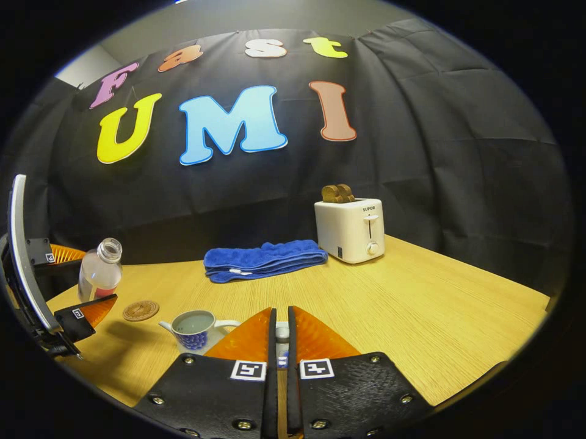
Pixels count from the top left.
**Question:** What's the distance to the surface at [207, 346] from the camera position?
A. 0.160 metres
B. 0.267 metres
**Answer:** A

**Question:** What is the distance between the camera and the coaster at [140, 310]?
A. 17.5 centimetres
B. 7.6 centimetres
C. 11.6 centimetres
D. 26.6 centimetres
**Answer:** D

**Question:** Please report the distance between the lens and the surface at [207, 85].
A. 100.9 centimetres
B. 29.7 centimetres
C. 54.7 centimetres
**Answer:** C

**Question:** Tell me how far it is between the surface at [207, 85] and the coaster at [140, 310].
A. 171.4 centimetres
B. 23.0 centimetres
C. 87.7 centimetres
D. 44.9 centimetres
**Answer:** C

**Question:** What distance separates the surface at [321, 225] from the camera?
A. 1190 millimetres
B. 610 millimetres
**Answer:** B

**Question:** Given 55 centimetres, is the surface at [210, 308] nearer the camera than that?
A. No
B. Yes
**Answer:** B

